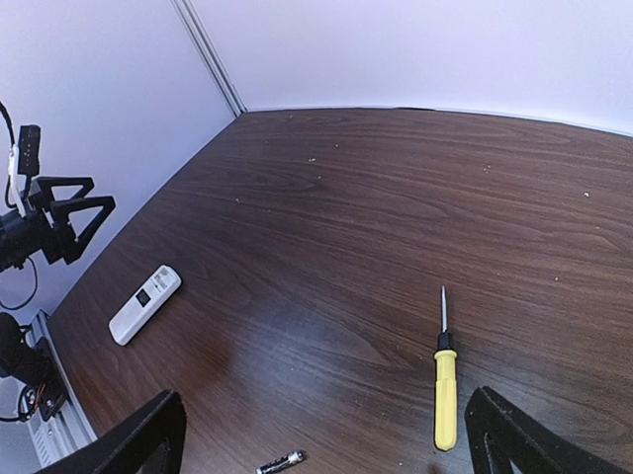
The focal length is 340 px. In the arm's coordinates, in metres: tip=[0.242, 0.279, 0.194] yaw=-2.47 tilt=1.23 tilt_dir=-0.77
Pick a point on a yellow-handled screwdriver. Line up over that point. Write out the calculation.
Yellow-handled screwdriver: pixel (445, 355)
Spot straight below the gripper: (407, 465)
Error right in the image ≈ 0.043 m
Error up in the image ≈ 0.083 m
Image right, in the arm's axes = (cos(yaw), sin(yaw)) = (cos(-2.47), sin(-2.47)) = (-0.783, -0.622)
Image up, in the arm's axes = (-sin(yaw), cos(yaw)) = (0.622, -0.783)
Move = error right × image right + error up × image up = 0.043 × (-0.783, -0.622) + 0.083 × (0.622, -0.783) = (0.018, -0.092) m
Goal = tip + move = (0.242, 0.279) + (0.018, -0.092) = (0.260, 0.187) m
Distance to move = √(0.018² + (-0.092)²) = 0.094 m
Already lined up (within 0.02 m)? 0.094 ≥ 0.02, so no
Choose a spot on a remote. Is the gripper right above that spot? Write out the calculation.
Remote: pixel (161, 285)
Spot straight below the gripper: (407, 465)
Error right in the image ≈ -0.301 m
Error up in the image ≈ 0.234 m
Image right, in the arm's axes = (cos(yaw), sin(yaw)) = (cos(-2.47), sin(-2.47)) = (-0.783, -0.622)
Image up, in the arm's axes = (-sin(yaw), cos(yaw)) = (0.622, -0.783)
Move = error right × image right + error up × image up = -0.301 × (-0.783, -0.622) + 0.234 × (0.622, -0.783) = (0.381, 0.004) m
Goal = tip + move = (0.242, 0.279) + (0.381, 0.004) = (0.623, 0.283) m
Distance to move = √(0.381² + 0.004²) = 0.381 m
Lined up (within 0.02 m)? 0.381 ≥ 0.02, so no
